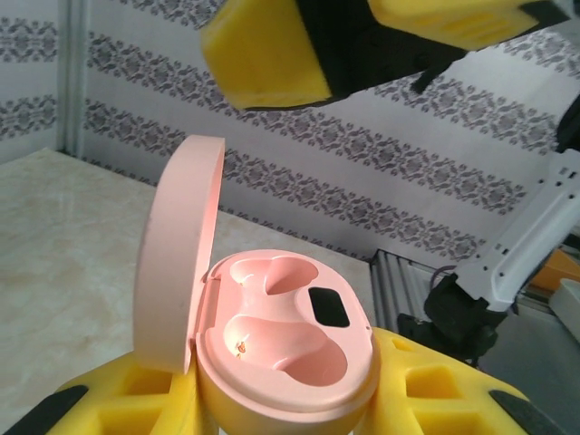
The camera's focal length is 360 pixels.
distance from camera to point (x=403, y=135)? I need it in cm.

68.9 cm

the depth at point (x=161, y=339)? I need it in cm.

6.2 cm

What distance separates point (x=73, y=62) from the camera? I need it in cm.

70.2 cm

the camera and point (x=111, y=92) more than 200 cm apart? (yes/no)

No

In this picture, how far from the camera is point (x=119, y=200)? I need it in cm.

64.8 cm

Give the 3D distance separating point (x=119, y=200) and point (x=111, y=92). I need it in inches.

10.0 in

